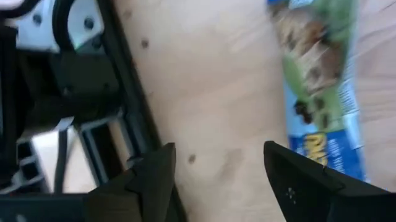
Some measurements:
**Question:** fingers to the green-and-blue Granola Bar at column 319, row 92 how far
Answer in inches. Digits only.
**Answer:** 3

